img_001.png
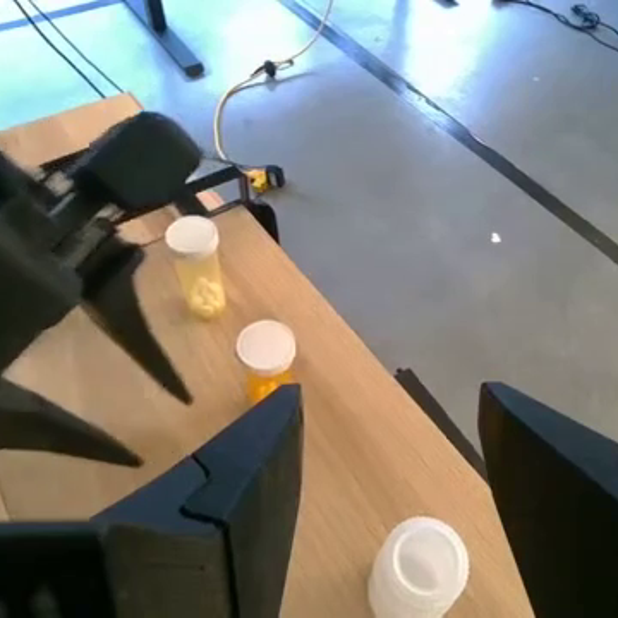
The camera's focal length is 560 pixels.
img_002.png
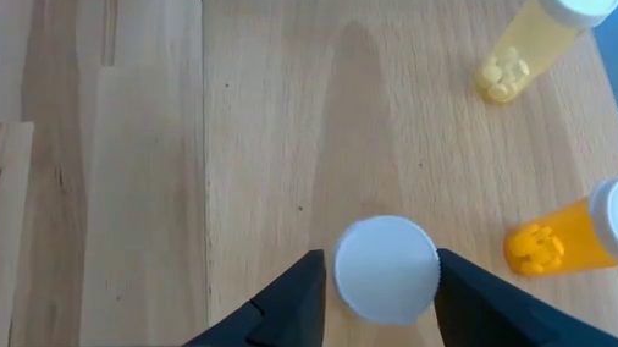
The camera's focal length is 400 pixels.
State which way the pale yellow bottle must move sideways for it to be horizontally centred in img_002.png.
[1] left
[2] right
[1] left
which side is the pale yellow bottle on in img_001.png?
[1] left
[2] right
[1] left
